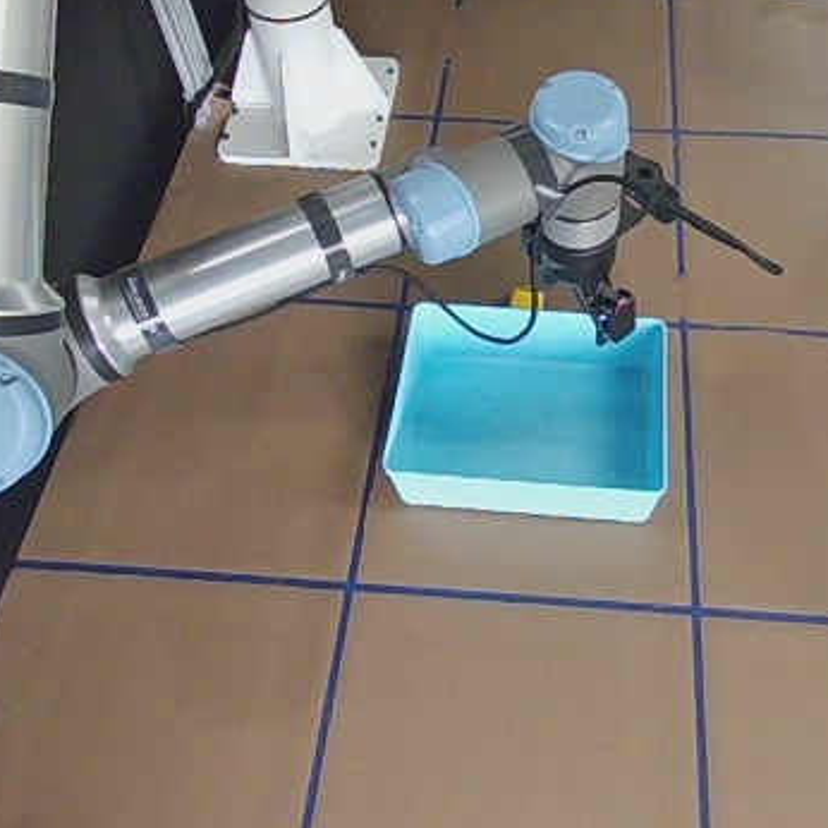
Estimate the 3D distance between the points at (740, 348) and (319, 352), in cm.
57.9
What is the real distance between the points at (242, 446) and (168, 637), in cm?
24.4
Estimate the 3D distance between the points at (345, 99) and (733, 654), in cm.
101.5
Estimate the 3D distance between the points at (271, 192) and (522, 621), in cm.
77.7
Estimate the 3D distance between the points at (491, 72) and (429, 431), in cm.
72.6
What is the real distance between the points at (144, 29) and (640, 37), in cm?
84.5
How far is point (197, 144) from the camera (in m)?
1.444
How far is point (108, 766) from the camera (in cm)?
91.5
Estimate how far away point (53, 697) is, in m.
0.956
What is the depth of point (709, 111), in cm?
149.4
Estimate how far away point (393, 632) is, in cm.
99.3
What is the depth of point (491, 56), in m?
1.579
